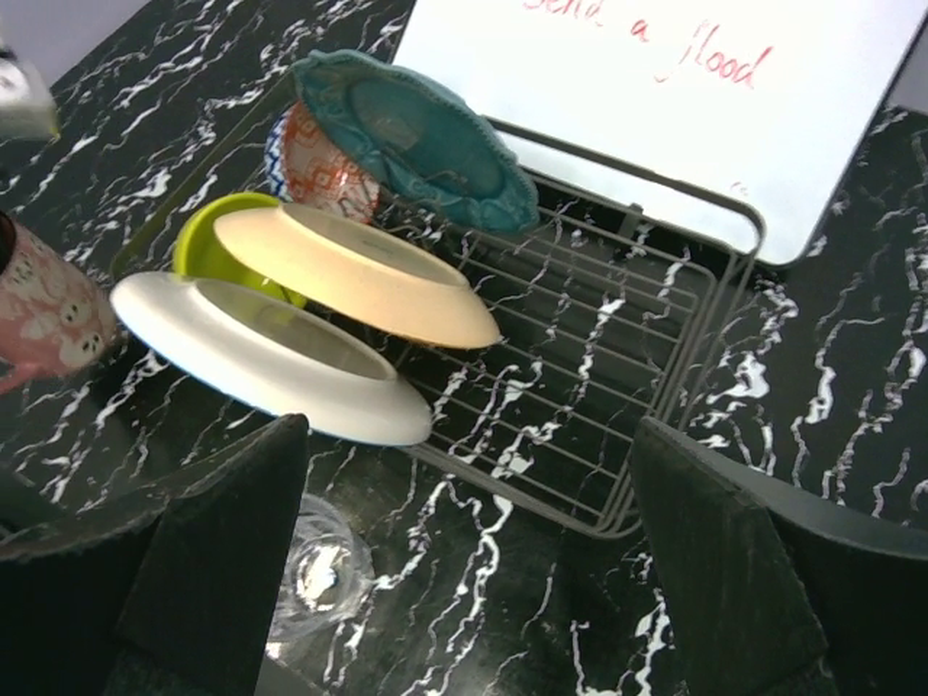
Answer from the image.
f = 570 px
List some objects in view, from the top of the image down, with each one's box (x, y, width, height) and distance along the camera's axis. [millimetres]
1. whiteboard: [394, 0, 534, 265], 465 mm
2. teal plate: [293, 49, 246, 184], 438 mm
3. black wire dish rack: [112, 74, 652, 465], 478 mm
4. red patterned bowl: [281, 102, 99, 121], 480 mm
5. yellow-green bowl: [173, 193, 134, 114], 400 mm
6. beige plate: [215, 203, 284, 145], 321 mm
7. white plate: [112, 273, 320, 174], 284 mm
8. clear glass cup: [268, 494, 106, 148], 408 mm

